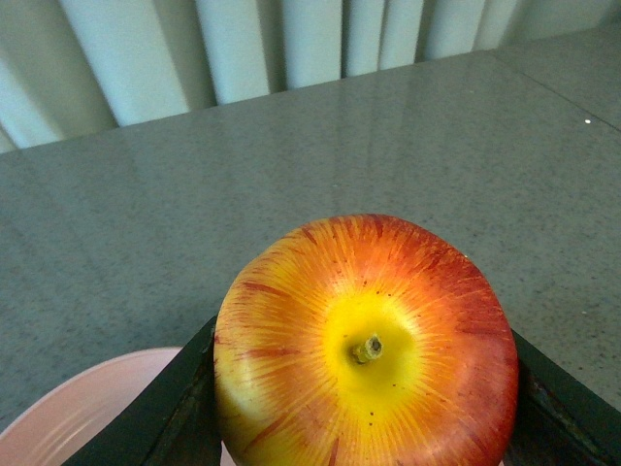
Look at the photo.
(1) What's the depth of the surface at (102, 19) in this frame? (Unit: m)
Solution: 0.389 m.
(2) Depth to the surface at (523, 389), please. (Unit: m)
Solution: 0.074 m.
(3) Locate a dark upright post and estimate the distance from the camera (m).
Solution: I don't see a dark upright post.
